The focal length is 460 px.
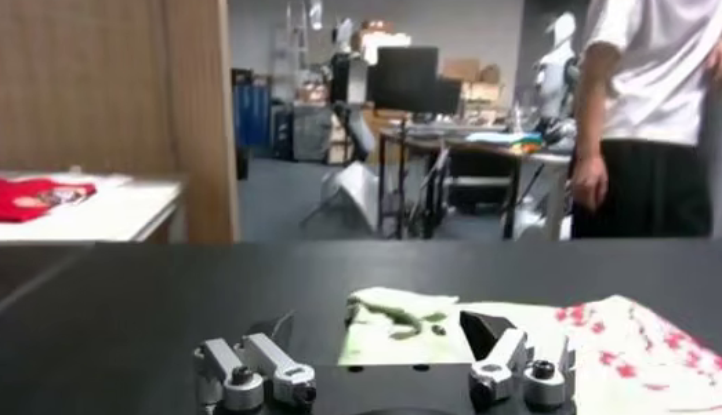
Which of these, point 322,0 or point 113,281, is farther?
point 322,0

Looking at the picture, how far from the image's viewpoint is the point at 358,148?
407.8 cm

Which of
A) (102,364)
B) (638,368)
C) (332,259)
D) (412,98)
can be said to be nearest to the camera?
(638,368)

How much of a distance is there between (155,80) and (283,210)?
8.681ft

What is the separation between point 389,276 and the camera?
0.570 meters

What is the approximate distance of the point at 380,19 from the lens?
301.43 inches

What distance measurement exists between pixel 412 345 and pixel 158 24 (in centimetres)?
130.6

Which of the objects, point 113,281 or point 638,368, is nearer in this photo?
point 638,368

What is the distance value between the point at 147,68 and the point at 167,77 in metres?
0.062

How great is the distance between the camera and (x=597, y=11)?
4.045 feet

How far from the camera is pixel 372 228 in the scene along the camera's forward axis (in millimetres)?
3489

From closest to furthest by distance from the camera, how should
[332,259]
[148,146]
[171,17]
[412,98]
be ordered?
[332,259] < [171,17] < [148,146] < [412,98]

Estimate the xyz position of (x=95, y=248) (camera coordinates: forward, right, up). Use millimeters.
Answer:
(623, -367, -57)

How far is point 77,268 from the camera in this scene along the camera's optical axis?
55.5 centimetres

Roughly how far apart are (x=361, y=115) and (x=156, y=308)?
11.837 ft

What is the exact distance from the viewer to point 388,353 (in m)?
0.369

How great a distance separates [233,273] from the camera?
21.96 inches

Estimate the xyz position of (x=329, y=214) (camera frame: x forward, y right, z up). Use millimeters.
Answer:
(3872, -271, -60)

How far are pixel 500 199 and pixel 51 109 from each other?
145.12 inches

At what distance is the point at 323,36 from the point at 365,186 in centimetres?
497.2

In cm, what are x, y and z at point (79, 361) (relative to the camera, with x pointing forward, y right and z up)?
(37.2, -23.4, -12.8)

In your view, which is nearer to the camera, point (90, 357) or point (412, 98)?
point (90, 357)

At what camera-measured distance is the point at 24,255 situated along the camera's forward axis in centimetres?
58.8
